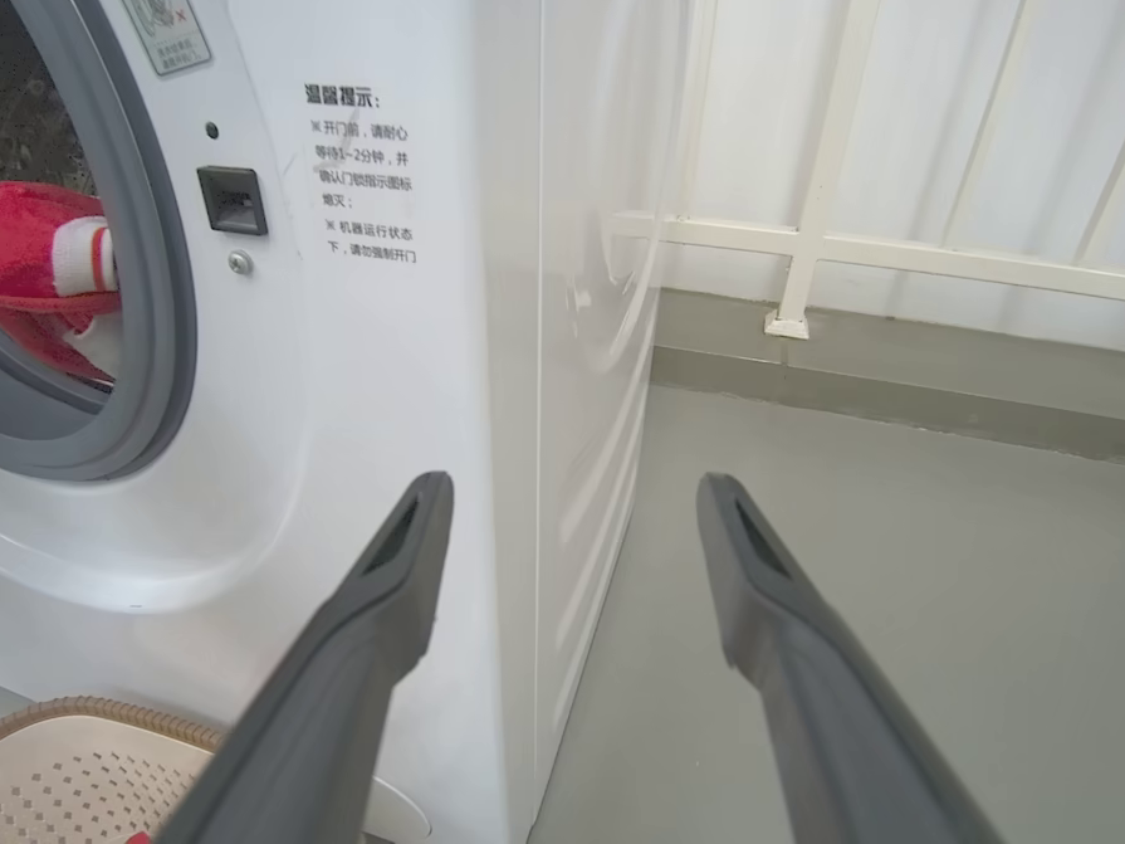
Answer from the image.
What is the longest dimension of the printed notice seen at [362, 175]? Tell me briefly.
45 millimeters, roughly.
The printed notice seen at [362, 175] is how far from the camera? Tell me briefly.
Roughly 167 millimeters from the viewpoint.
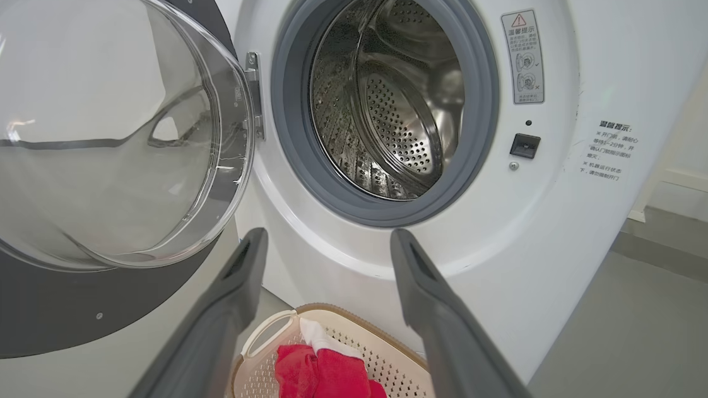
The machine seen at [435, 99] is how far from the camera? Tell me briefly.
Roughly 659 millimeters from the viewpoint.
